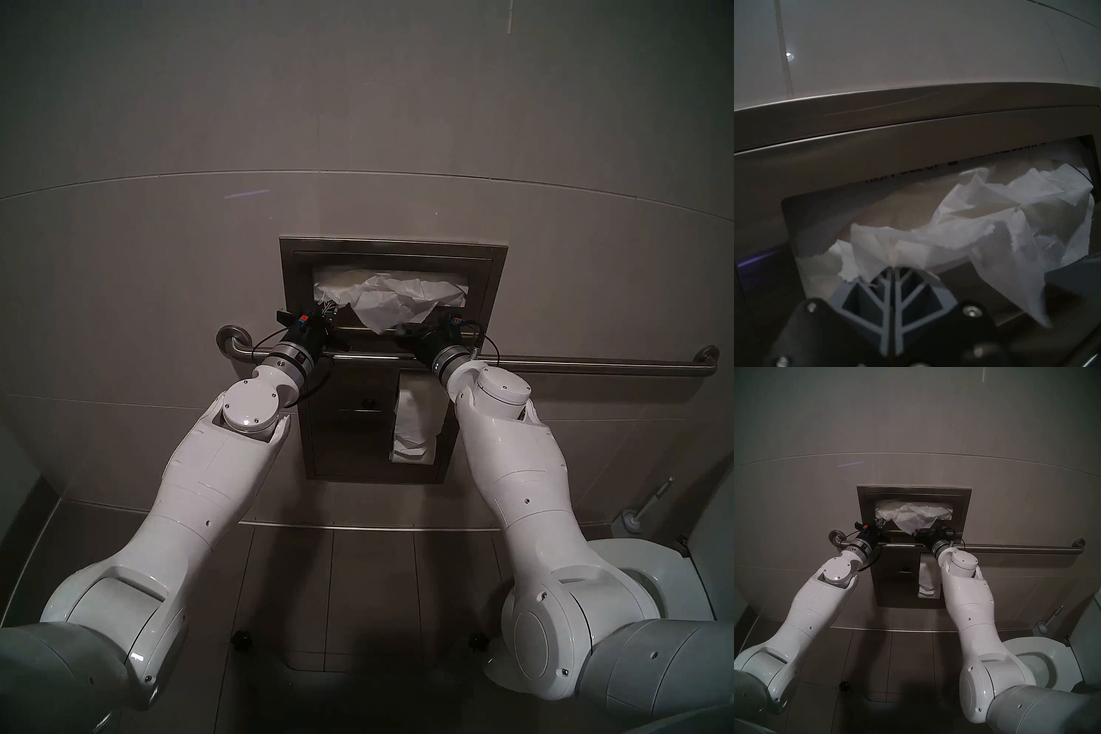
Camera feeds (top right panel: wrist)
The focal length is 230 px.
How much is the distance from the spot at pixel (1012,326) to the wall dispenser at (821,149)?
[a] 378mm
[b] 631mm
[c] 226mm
c
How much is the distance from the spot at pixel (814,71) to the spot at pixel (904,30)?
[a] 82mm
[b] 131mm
a
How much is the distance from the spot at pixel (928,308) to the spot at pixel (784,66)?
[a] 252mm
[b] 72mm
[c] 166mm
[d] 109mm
c
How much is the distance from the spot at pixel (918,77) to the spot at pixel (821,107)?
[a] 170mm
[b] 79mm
b
